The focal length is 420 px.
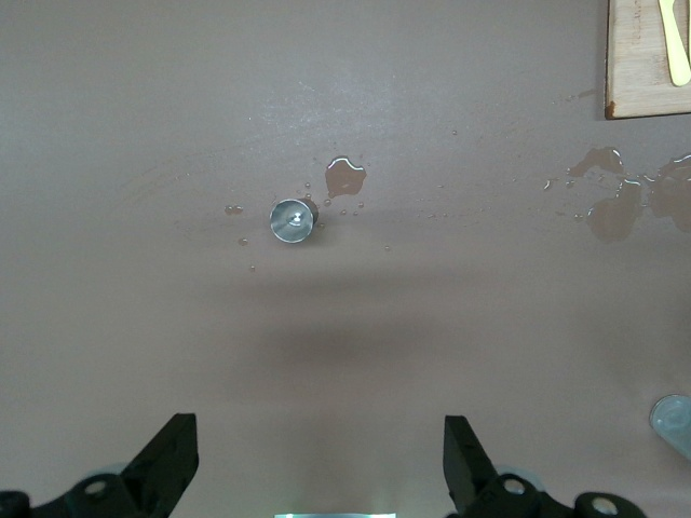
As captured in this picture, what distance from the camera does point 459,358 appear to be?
0.62 meters

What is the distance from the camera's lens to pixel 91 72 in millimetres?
543

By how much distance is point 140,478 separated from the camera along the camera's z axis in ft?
0.37

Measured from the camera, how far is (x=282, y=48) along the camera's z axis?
0.54 m

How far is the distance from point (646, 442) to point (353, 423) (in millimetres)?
455

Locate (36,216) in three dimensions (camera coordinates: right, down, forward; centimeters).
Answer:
(-43.9, -6.7, 58.1)

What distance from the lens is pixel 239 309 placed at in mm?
606

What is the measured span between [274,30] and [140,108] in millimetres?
204

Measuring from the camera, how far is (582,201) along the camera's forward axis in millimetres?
570

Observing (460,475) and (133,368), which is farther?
(133,368)

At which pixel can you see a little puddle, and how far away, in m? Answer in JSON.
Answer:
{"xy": [347, 175], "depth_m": 0.567}

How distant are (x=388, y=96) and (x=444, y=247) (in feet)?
0.71

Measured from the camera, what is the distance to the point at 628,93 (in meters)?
0.52

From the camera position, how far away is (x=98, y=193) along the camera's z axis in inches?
22.62

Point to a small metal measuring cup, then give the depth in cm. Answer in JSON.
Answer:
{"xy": [293, 221], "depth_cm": 56.1}

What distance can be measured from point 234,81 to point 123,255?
0.29 meters

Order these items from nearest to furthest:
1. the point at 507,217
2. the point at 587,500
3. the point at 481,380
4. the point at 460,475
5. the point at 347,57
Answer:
1. the point at 587,500
2. the point at 460,475
3. the point at 347,57
4. the point at 507,217
5. the point at 481,380

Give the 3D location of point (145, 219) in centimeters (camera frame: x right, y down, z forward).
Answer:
(-28.5, -6.2, 58.1)

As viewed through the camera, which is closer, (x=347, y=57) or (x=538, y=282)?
(x=347, y=57)
